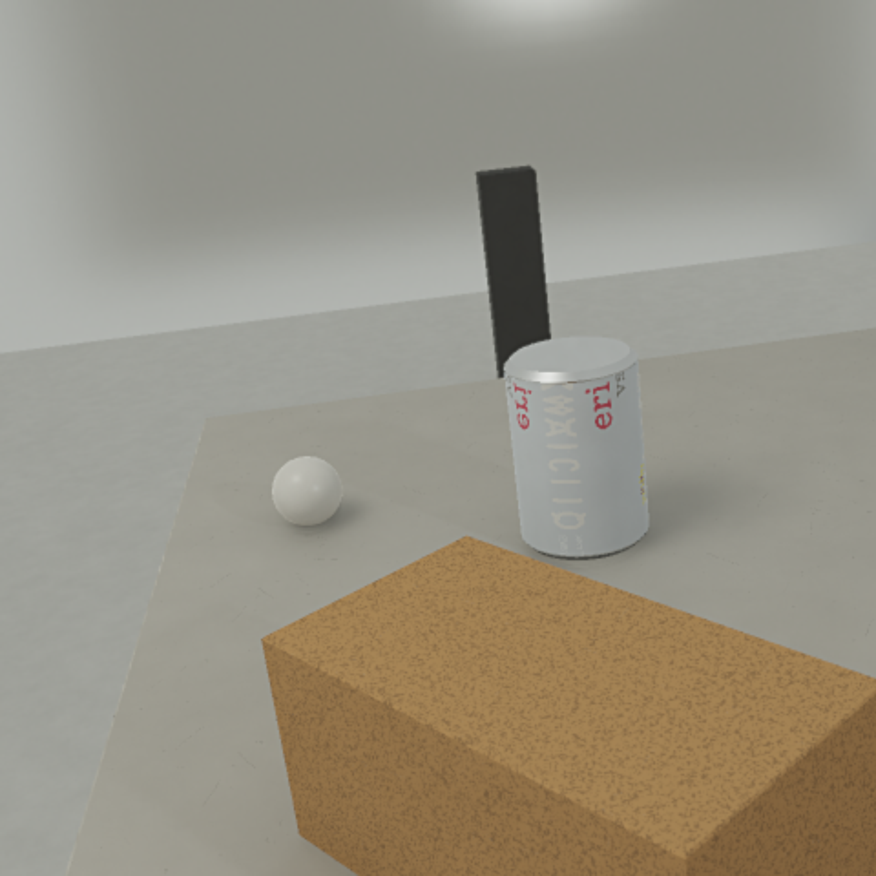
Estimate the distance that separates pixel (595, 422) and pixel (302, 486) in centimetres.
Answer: 19.7 cm.
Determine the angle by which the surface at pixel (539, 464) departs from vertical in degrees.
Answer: 0°.
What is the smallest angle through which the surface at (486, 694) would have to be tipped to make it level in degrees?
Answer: 0°.
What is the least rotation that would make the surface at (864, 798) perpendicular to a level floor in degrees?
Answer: 0°.
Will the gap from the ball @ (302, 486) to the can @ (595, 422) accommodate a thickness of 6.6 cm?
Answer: Yes.
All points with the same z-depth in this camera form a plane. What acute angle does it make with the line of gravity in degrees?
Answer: 20°.
